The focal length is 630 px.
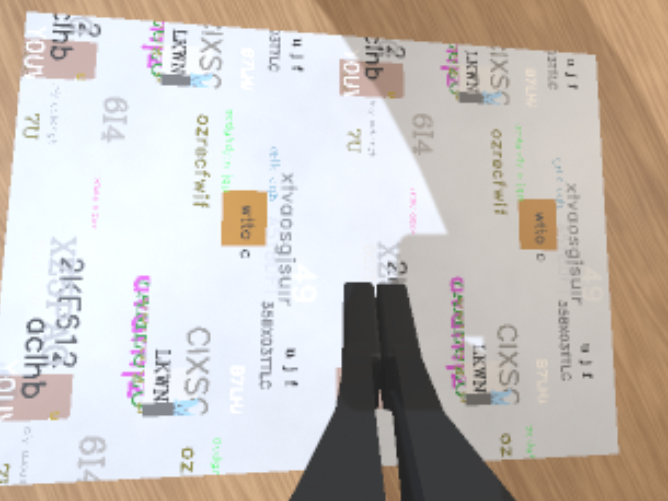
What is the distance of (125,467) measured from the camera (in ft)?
0.96

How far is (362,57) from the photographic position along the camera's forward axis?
31.4 centimetres

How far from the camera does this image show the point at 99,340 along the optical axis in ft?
0.95

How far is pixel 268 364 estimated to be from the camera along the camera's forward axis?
305 millimetres

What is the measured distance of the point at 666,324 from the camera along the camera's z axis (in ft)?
1.13

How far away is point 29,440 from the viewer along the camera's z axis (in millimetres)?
286
